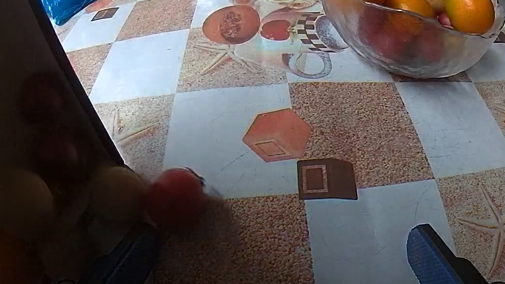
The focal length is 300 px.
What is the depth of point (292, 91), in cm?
15.9
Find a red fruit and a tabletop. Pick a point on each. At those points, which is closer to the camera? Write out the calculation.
Red fruit: at (177, 204), depth ≈ 10.6 cm
Tabletop: at (230, 99), depth ≈ 15.6 cm
Compare the depths: 10.6 < 15.6
Closer to the camera: red fruit
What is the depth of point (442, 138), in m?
0.141
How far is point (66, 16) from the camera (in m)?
0.225
